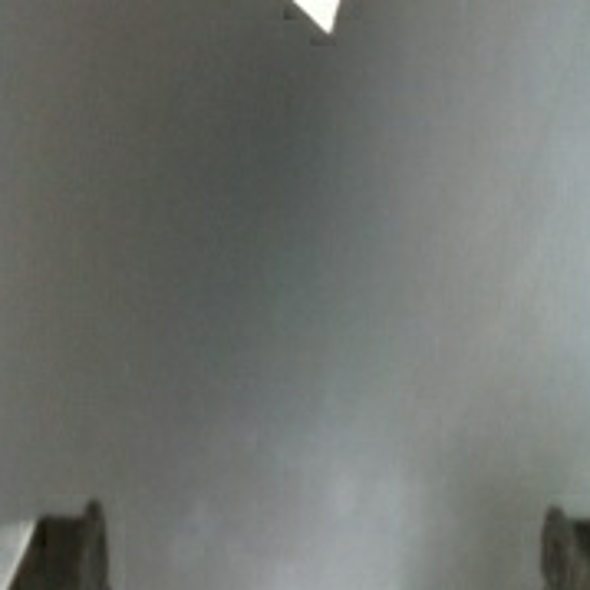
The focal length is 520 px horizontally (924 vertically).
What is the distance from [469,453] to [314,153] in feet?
0.24

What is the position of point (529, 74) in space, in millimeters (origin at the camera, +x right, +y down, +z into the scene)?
(63, -33, 140)

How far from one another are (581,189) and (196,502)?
12.7 cm

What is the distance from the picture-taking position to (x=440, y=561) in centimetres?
17.5

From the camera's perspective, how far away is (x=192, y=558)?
17.3 cm

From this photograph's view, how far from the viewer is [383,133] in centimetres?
14.3

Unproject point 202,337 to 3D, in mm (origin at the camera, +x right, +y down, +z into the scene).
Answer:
(-28, 7, 156)

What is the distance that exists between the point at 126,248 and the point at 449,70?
0.309ft

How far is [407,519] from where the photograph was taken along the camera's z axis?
17.1 centimetres

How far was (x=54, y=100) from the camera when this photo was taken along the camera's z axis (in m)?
0.14

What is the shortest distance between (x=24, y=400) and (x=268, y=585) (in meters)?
0.08

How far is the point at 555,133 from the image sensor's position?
14.4cm

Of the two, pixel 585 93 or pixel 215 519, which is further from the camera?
pixel 215 519

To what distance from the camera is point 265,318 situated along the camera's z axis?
15.5 centimetres

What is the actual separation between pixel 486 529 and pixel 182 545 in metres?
0.10

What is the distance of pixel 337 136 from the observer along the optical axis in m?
0.14

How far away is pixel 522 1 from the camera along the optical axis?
0.14 metres

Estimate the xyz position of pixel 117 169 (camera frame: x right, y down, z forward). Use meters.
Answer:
(-0.050, -0.020, 0.145)

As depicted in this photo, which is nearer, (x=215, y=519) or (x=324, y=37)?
(x=324, y=37)

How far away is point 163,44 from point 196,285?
0.129 feet
